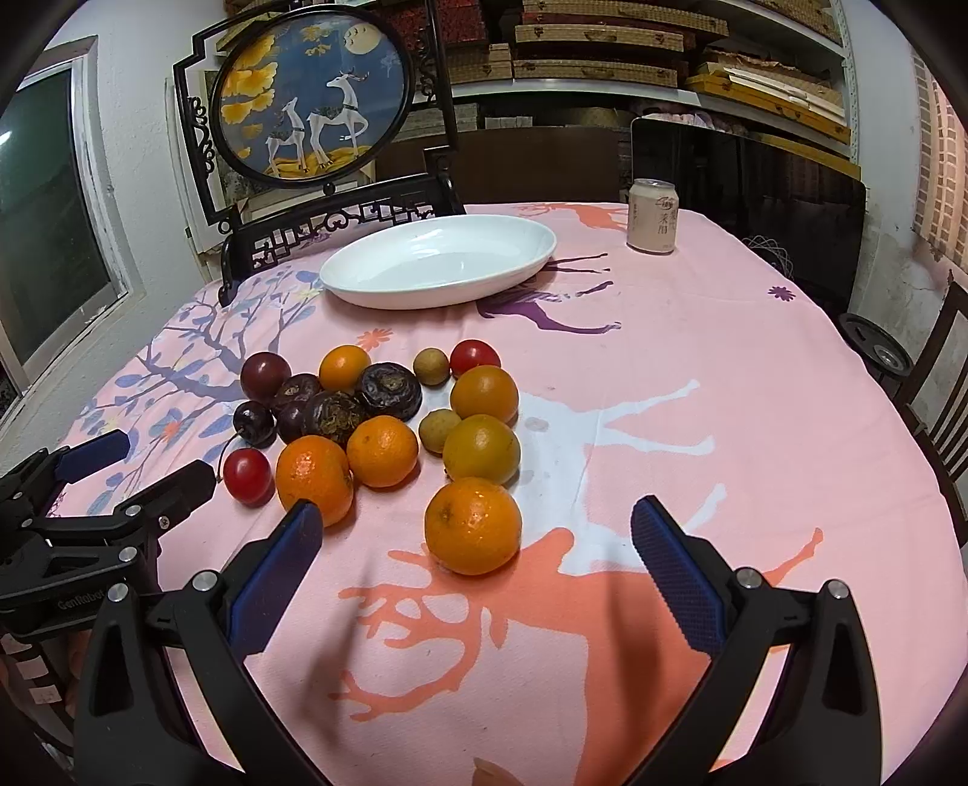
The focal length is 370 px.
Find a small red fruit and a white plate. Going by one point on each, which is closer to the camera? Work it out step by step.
Small red fruit: pixel (472, 353), depth ≈ 23.6 cm
White plate: pixel (448, 260), depth ≈ 41.4 cm
Comparison: 23.6 < 41.4
Answer: small red fruit
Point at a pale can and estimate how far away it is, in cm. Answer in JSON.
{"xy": [653, 200], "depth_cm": 36.2}
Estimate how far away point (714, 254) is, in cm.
39.6
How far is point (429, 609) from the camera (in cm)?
13.7
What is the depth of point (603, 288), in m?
0.33
